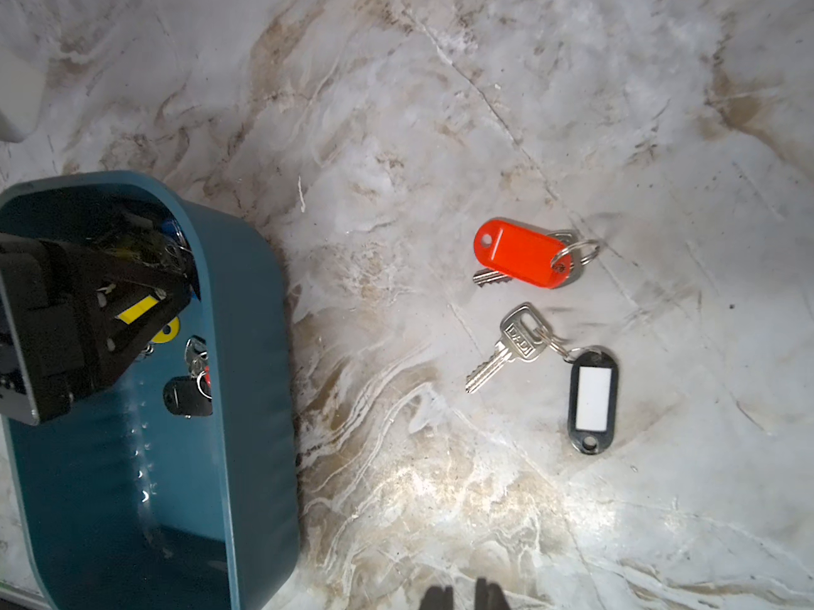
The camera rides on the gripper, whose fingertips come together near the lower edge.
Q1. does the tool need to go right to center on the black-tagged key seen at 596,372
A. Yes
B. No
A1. A. Yes

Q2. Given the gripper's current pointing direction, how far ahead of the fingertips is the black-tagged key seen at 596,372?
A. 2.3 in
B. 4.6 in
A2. B. 4.6 in

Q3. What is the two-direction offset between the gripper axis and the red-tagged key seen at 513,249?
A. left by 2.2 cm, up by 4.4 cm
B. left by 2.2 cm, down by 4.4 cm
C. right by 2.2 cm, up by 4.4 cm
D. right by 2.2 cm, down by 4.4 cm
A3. C. right by 2.2 cm, up by 4.4 cm

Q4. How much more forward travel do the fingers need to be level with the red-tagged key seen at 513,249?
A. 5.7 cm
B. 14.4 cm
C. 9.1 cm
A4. B. 14.4 cm

